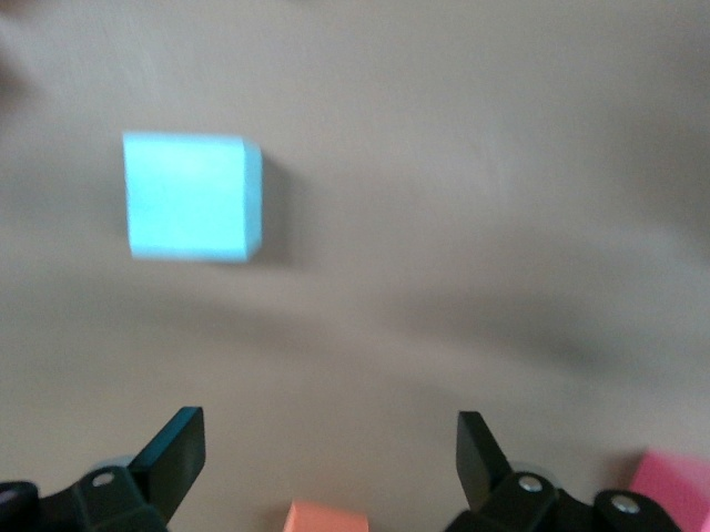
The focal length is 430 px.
**A cursor meant for the light blue block near 193,185 was placed on the orange block near 306,515 by mistake. Which direction, as seen in this photo, corrects it: left or right?
A: left B: right**
A

**To crop the orange block near 306,515 out of the photo while keeping the light blue block near 193,185, which edge should you trim from: top or bottom?
A: bottom B: top**
A

**If you widened the canvas to add room next to the light blue block near 193,185 on the side away from the pink cube near 673,479, which edge would you extend, right or left?
A: right B: left**
B

**Would the orange block near 306,515 need a longer hook than the light blue block near 193,185 to pull it in to the camera?
A: yes B: no**
A

**In this photo, which way should my eyes move to go from the pink cube near 673,479 to the orange block near 306,515, left or right?
A: right B: left**
B

**If the only one of the light blue block near 193,185 and the orange block near 306,515 left unmoved is the one nearest the lens, is the orange block near 306,515 left unmoved?
A: no B: yes**
A

